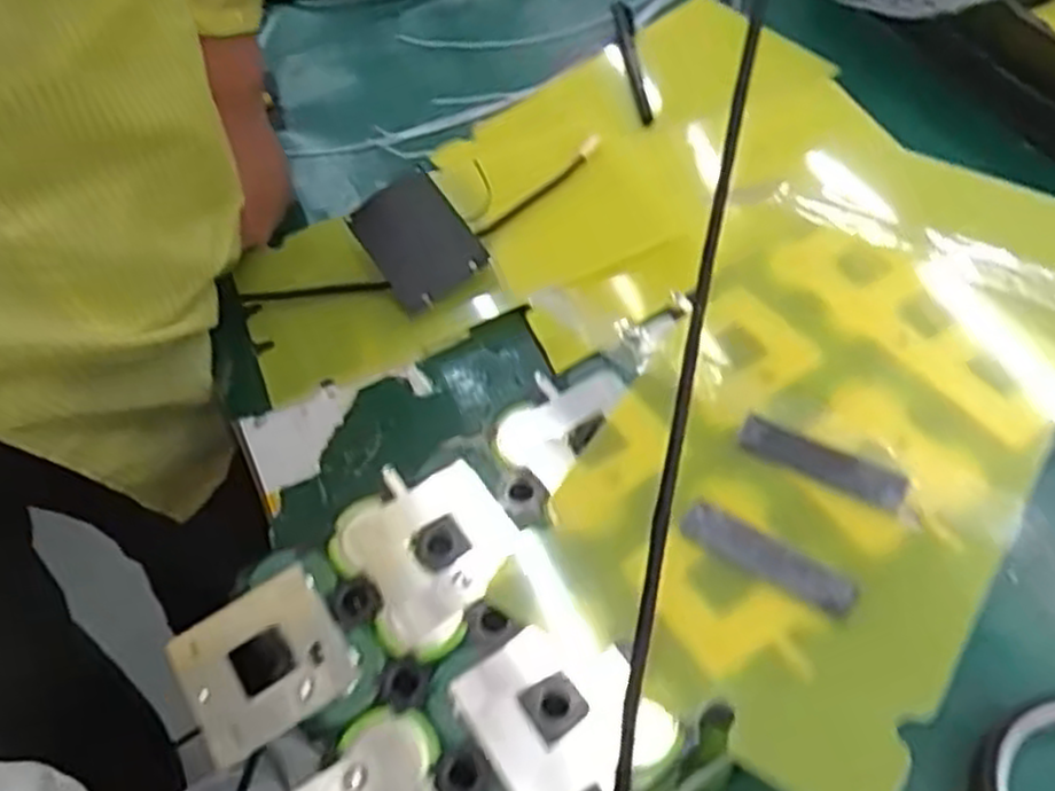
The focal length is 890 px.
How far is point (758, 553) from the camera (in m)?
0.296
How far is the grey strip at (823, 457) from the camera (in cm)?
31.8
